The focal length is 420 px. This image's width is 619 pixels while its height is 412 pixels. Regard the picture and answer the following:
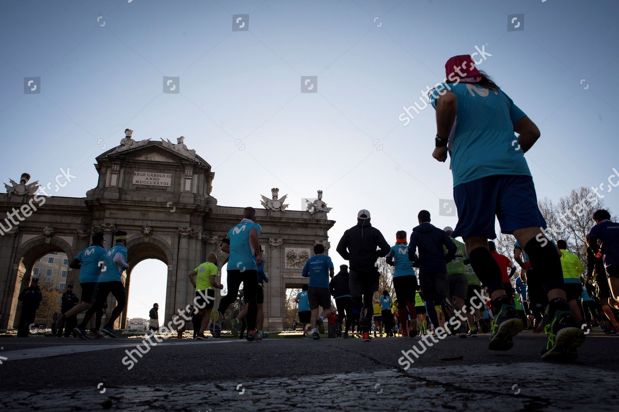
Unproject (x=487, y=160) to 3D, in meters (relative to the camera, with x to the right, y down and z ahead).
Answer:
(1.31, -0.34, 3.10)

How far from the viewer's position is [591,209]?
2992 centimetres

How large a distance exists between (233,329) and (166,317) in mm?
14377

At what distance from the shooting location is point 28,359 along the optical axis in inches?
117

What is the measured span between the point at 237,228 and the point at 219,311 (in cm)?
196

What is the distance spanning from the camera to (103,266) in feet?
29.1

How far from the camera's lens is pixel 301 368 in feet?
8.01

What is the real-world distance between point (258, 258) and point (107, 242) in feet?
84.4

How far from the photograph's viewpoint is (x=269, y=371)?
2.32 metres

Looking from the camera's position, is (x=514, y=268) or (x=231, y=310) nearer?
(x=514, y=268)

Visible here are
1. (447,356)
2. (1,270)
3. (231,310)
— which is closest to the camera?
(447,356)

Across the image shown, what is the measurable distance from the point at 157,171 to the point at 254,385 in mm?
31770

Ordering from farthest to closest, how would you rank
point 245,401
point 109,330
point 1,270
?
point 1,270
point 109,330
point 245,401

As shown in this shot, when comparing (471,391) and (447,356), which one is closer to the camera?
(471,391)

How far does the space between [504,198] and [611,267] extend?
5493 millimetres

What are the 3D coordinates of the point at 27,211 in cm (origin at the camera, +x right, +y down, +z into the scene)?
(-1958, 39, 2916)

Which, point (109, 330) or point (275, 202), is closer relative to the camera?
point (109, 330)

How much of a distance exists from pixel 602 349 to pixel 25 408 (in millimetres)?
3718

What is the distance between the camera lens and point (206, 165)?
32.8 meters

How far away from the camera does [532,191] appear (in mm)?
2986

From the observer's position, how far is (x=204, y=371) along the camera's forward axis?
232 centimetres

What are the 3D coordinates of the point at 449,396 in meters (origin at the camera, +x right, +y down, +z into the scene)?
(0.46, 0.63, 1.38)

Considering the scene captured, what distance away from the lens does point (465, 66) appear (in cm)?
352
